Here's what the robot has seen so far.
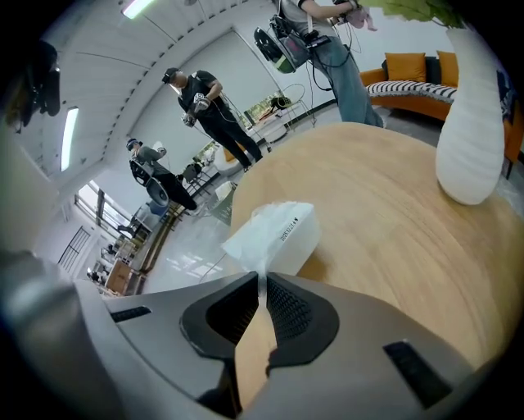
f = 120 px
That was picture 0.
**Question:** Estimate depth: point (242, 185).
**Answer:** 44.7 cm

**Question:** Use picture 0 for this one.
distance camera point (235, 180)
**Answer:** 200.8 cm

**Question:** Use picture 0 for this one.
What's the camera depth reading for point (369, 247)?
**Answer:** 11.9 cm

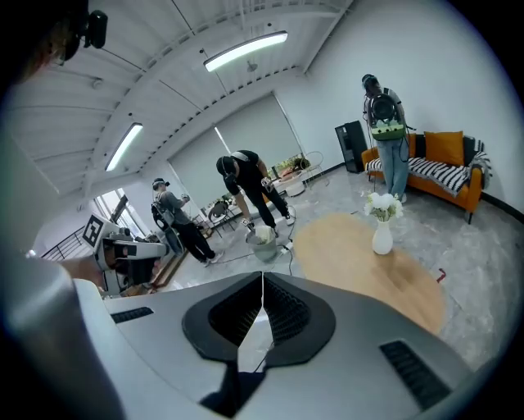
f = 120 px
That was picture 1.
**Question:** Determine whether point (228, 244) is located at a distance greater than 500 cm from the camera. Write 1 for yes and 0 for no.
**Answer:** 0

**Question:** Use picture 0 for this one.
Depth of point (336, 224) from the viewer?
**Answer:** 16.3 cm

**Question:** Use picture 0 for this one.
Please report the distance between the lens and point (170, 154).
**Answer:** 250.3 cm

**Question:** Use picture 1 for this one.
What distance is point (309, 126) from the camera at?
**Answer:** 263.0 cm

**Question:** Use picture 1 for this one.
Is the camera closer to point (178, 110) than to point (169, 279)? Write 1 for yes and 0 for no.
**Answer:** 1

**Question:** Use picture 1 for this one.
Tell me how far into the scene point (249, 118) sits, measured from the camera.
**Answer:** 267.8 cm

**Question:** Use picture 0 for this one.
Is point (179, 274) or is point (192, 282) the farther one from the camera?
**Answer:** Point (179, 274)

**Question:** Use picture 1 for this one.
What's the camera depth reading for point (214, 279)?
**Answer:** 164.1 cm

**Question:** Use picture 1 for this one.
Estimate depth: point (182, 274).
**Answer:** 216.4 cm

